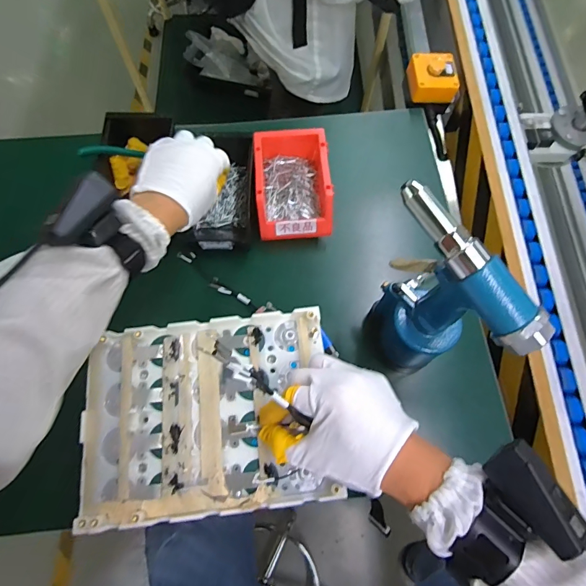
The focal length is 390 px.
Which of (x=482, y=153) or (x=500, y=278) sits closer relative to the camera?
(x=500, y=278)

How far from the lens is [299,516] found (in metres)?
1.159

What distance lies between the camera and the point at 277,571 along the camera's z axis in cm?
112.7

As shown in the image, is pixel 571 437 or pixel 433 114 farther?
pixel 433 114

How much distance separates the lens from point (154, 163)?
426 millimetres

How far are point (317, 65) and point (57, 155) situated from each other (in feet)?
1.918

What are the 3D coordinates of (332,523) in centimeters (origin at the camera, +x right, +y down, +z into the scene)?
(12.3, 70.8, 118.9)

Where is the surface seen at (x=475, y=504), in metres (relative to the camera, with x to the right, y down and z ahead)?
(0.130, 0.150, 0.275)

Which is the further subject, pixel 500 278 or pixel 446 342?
pixel 446 342

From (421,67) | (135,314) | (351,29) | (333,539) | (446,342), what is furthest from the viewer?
(333,539)

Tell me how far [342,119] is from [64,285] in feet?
1.949

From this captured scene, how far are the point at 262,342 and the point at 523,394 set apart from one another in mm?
381

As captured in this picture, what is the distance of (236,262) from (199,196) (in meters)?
0.169

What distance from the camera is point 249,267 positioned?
0.607 metres

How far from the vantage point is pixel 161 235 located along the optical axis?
0.384 m

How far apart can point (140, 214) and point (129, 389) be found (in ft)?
0.562

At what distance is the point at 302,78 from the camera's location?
882 millimetres

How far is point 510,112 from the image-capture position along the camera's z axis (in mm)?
743

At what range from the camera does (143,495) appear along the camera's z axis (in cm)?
34.5

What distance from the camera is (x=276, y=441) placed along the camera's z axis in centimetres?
33.0

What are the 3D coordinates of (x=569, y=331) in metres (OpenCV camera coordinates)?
(0.396, 0.055, 0.554)

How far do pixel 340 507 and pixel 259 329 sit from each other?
104.6 cm

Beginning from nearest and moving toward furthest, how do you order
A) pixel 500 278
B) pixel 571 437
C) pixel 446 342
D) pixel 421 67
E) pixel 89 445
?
pixel 500 278
pixel 89 445
pixel 446 342
pixel 571 437
pixel 421 67
